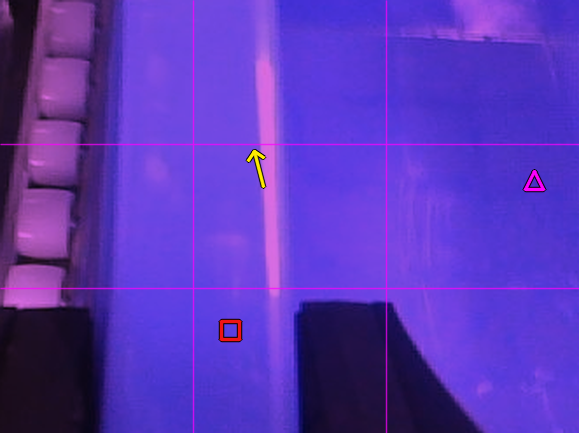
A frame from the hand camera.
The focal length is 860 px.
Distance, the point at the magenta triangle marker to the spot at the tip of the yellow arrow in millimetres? 234
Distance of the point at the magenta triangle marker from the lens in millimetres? 317
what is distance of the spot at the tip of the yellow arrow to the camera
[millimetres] 101
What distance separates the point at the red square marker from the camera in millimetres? 94
